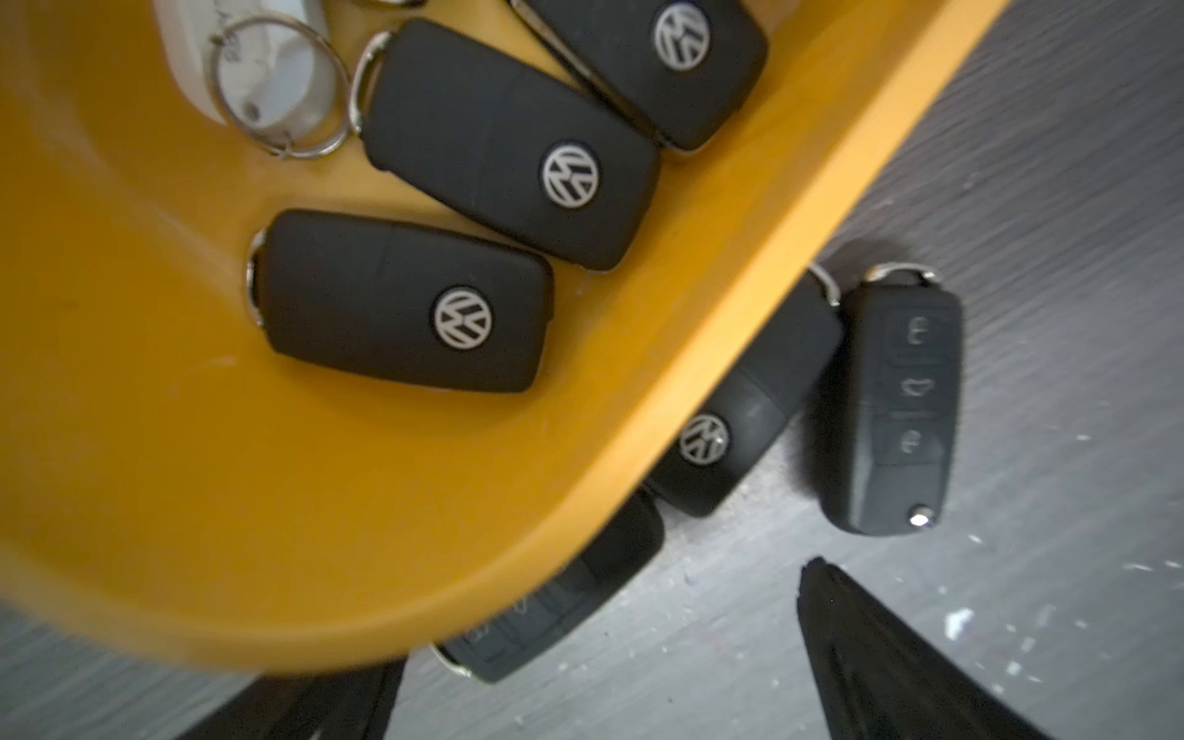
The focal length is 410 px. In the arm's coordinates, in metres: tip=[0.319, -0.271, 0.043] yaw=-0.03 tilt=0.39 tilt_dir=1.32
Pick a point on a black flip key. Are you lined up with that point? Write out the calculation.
Black flip key: at (507, 641)
Going straight down, the gripper lands at: (598, 568)
Gap right in the image ≈ -0.023 m
Gap up in the image ≈ -0.020 m
Image right, in the arm's axes = (cos(yaw), sin(yaw)) = (cos(-0.03), sin(-0.03)) = (1.000, -0.030)
Image up, in the arm's axes = (-sin(yaw), cos(yaw)) = (0.030, 1.000)
Move = gap right · image right + gap up · image up = -0.023 · (1.000, -0.030) + (-0.020) · (0.030, 1.000) = (-0.024, -0.019) m
Target = tip + move = (0.319, -0.271) + (-0.024, -0.019) = (0.295, -0.290) m
Length of the move = √((-0.024)² + (-0.019)²) = 0.031 m
Lined up (within 0.02 m)? 0.031 ≥ 0.02, so no
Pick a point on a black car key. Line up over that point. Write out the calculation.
Black car key: at (384, 299)
Going straight down, the gripper lands at: (598, 568)
Gap right in the image ≈ -0.047 m
Gap up in the image ≈ 0.063 m
Image right, in the arm's axes = (cos(yaw), sin(yaw)) = (cos(-0.03), sin(-0.03)) = (1.000, -0.030)
Image up, in the arm's axes = (-sin(yaw), cos(yaw)) = (0.030, 1.000)
Move = gap right · image right + gap up · image up = -0.047 · (1.000, -0.030) + 0.063 · (0.030, 1.000) = (-0.045, 0.064) m
Target = tip + move = (0.319, -0.271) + (-0.045, 0.064) = (0.274, -0.207) m
Length of the move = √((-0.045)² + 0.064²) = 0.078 m
Lined up to begin with (within 0.02 m)? 0.078 ≥ 0.02, so no
